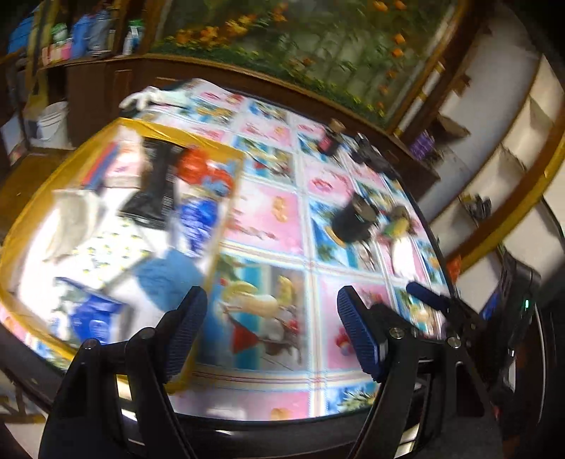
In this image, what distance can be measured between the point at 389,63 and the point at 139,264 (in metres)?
1.687

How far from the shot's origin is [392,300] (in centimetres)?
29.1

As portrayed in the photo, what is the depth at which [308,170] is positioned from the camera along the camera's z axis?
0.429 metres

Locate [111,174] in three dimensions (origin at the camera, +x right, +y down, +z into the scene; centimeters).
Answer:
(-19.8, -7.1, 21.0)

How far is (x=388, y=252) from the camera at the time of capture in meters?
0.363

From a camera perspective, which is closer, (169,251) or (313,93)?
(169,251)

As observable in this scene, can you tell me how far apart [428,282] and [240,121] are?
55.4cm

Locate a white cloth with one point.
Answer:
(70, 219)

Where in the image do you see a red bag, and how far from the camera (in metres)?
(197, 166), 0.272 metres

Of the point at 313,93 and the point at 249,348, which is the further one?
the point at 313,93

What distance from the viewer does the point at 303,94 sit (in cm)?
112.5

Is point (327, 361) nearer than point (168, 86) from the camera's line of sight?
Yes

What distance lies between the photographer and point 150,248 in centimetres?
18.0

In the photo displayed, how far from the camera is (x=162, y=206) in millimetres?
216

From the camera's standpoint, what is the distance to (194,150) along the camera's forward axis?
0.910ft

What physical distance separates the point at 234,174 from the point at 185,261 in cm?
14.9

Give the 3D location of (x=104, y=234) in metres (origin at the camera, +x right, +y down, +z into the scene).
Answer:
(-0.159, 0.002, 0.163)

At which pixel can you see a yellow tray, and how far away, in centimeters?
[219, 226], 22.8 centimeters

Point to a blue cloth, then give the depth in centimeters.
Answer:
(166,278), 15.6 centimeters

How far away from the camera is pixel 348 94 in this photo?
119.3 centimetres

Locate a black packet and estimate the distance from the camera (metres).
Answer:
(155, 190), 0.214 metres

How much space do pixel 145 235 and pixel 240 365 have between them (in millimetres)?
156
